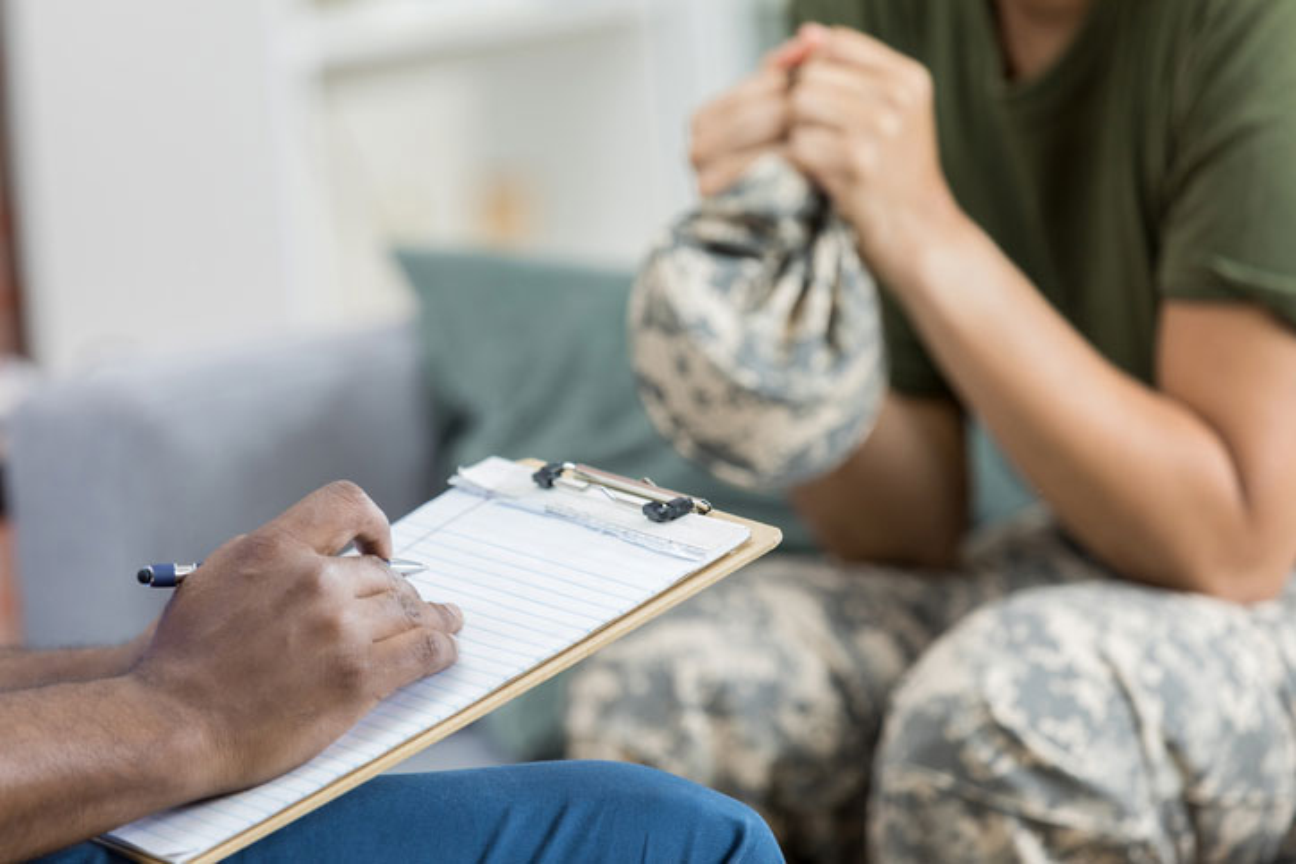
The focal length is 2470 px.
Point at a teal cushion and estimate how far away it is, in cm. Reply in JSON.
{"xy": [550, 374], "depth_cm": 213.8}
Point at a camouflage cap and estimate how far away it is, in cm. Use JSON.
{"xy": [758, 331], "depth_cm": 157.8}
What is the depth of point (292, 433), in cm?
199.8
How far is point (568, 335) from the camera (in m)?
2.15
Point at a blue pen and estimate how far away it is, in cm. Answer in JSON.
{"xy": [185, 569], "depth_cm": 122.8}
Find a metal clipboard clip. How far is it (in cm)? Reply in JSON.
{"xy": [622, 491], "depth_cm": 129.4}
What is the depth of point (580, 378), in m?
2.14
